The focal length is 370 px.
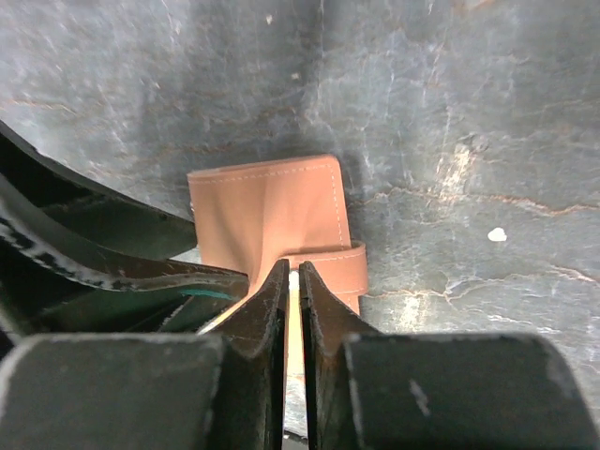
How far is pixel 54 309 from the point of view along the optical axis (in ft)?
0.32

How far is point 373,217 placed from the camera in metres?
0.17

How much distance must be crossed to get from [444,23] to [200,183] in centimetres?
12.0

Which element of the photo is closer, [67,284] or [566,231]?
[67,284]

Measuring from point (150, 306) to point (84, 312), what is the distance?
2.3 centimetres

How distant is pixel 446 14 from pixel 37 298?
0.546ft

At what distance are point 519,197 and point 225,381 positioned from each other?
0.514 ft

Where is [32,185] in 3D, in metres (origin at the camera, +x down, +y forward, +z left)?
(-0.014, 0.122, 0.089)

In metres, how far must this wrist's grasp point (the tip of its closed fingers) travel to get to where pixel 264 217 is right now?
0.03

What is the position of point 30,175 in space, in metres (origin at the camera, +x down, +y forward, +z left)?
(-0.017, 0.120, 0.088)

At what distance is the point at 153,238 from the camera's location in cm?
16.9

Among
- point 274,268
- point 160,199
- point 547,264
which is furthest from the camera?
point 160,199

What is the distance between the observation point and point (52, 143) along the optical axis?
0.20 meters

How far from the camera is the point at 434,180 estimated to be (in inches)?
6.29

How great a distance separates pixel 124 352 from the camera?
3.4 centimetres

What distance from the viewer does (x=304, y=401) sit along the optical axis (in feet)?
0.70

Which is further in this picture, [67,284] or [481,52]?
[481,52]

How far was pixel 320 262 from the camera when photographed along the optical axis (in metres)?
0.16

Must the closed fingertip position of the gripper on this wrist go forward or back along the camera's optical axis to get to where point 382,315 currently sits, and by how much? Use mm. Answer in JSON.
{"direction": "forward", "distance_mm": 35}

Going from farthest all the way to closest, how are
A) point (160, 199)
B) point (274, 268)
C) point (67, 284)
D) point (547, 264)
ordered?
point (160, 199) > point (547, 264) > point (274, 268) > point (67, 284)

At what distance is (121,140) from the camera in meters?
0.19

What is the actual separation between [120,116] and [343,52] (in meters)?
0.12

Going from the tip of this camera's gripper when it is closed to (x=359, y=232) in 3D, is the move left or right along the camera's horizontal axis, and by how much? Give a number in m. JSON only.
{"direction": "right", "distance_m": 0.031}

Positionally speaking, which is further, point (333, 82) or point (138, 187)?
point (138, 187)

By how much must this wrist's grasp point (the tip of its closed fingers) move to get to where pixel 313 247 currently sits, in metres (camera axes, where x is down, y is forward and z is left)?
(-0.008, 0.010, -0.009)

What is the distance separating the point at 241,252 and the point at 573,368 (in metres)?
0.16

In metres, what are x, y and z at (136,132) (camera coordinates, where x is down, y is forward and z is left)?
(-0.049, 0.189, 0.084)
